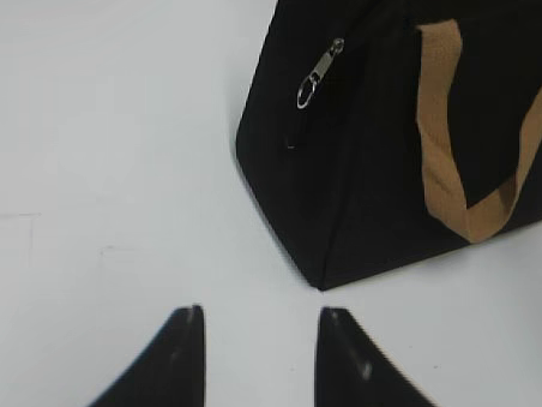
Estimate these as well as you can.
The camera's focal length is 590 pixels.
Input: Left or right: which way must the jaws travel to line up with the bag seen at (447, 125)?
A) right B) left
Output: A)
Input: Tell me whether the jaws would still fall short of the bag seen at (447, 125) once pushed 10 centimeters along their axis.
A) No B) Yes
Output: B)
